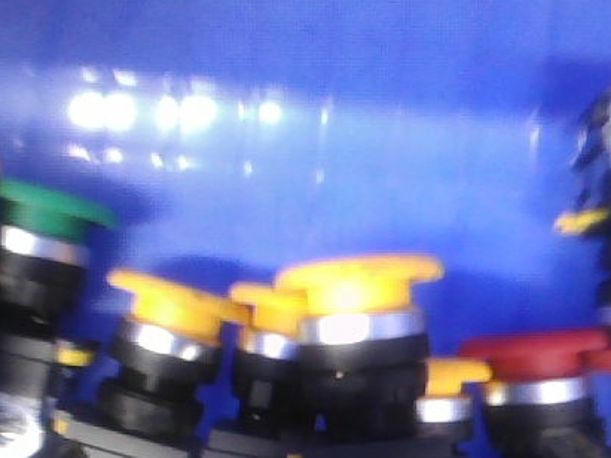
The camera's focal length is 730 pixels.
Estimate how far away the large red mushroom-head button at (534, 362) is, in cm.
18.6
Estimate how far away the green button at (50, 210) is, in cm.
18.2
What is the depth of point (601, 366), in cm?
18.7
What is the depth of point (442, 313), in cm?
21.3
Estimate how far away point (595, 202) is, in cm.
19.7
